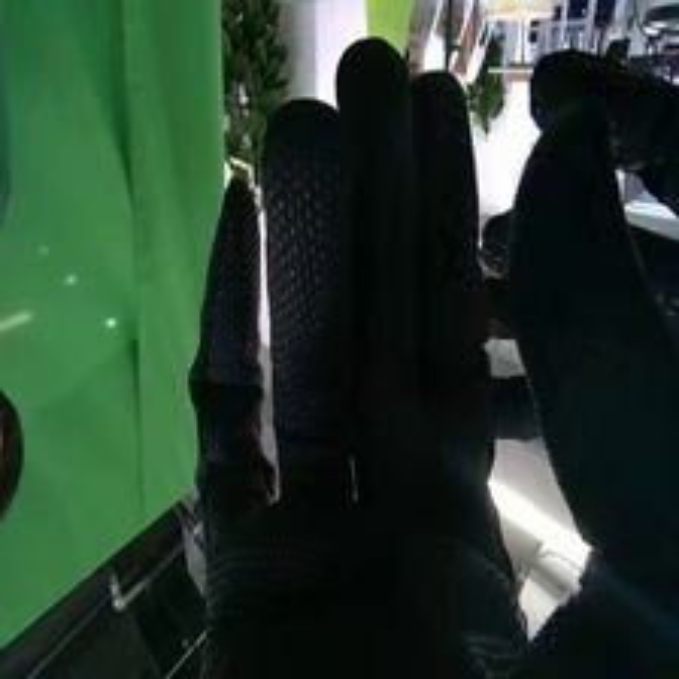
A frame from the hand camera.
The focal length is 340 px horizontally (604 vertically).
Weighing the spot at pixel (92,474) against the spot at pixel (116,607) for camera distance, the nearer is the spot at pixel (92,474).
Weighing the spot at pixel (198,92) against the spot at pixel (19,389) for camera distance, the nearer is the spot at pixel (19,389).
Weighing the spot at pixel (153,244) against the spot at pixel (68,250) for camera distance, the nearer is the spot at pixel (68,250).
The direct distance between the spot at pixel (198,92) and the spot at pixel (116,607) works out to 181.9 cm.
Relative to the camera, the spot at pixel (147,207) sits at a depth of 113.3 cm.
